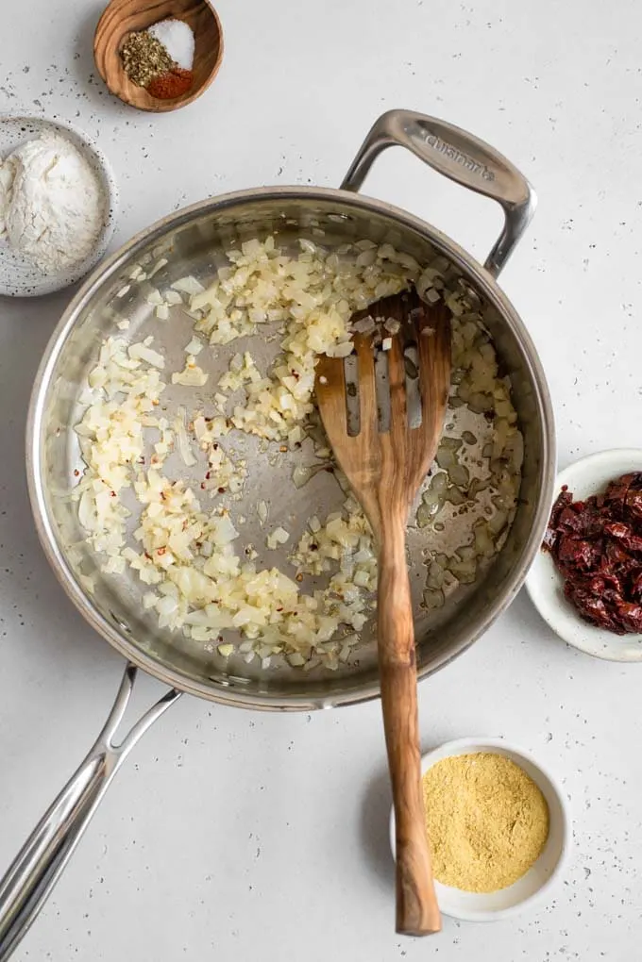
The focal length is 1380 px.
From the camera, how far is the silver pan rim at [64, 332]?
A: 1.166 m
B: 0.690 m
C: 0.408 m
B
Judge whether the wooden spatula at [388, 520] lies more than 0.3 m away from the camera.
A: No
B: Yes
B
What is the distance between the camera and the white ceramic bowl at [536, 870]?
A: 1.234 m
B: 0.756 m
B
Please determine how far apart the white ceramic bowl at [536, 870] and the wooden spatula at [388, 520] are.
A: 0.217 m
B: 0.634 m
C: 0.127 m
D: 0.371 m
A
